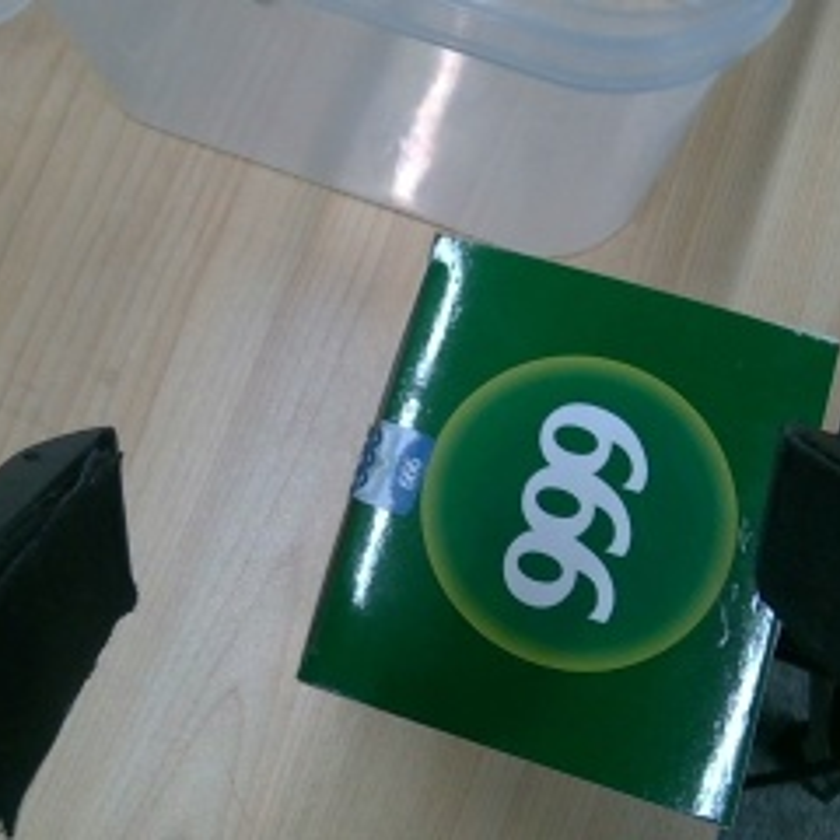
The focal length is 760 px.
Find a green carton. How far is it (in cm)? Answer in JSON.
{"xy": [540, 621], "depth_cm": 13.1}
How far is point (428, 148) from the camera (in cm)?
19.1
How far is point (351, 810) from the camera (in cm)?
20.4
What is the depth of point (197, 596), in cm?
21.5
